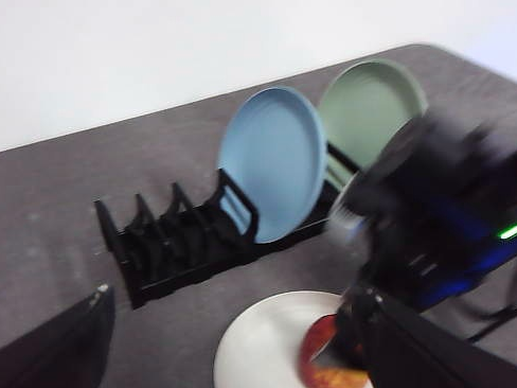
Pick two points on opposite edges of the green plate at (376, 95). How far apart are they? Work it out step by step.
Physical span ≈ 14.4 cm
Edge pixels: (332, 142), (406, 69)
Apparent span = √((406 - 332)² + (142 - 69)²) = 104 px
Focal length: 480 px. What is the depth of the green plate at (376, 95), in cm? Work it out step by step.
Distance = focal length × physical span / apparent span = 480 × 14.4 / 104 = 66.5 cm
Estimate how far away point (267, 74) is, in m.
1.000
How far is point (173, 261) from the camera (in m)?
0.596
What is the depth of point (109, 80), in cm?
84.8
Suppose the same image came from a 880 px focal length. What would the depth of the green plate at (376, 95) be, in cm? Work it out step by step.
Distance = focal length × physical span / apparent span = 880 × 14.4 / 104 = 121.8 cm
